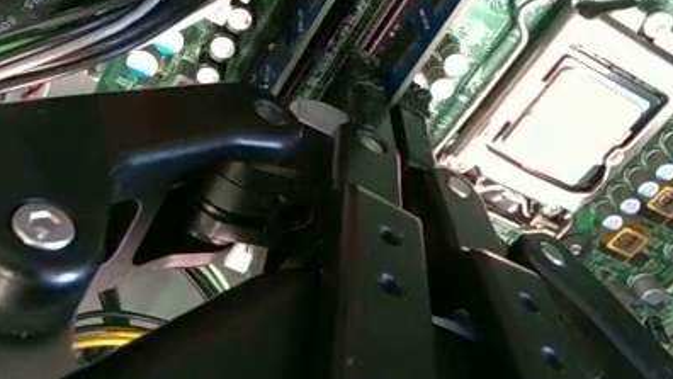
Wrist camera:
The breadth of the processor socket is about 2.1 inches.
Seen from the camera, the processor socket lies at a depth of 7.1 inches.
